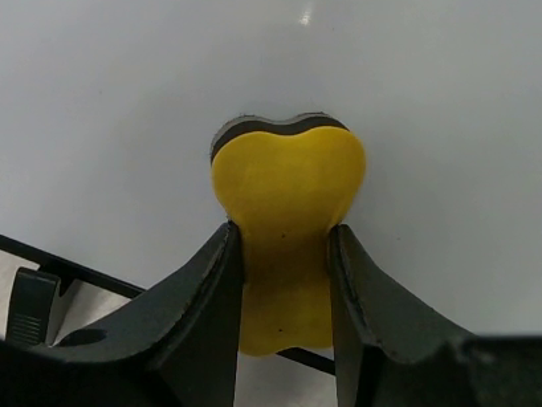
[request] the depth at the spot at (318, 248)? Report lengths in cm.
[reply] 14.2 centimeters
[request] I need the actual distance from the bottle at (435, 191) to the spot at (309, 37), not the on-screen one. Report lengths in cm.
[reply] not in this picture
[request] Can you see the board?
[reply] yes
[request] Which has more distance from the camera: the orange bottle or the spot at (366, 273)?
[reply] no orange bottle in this image
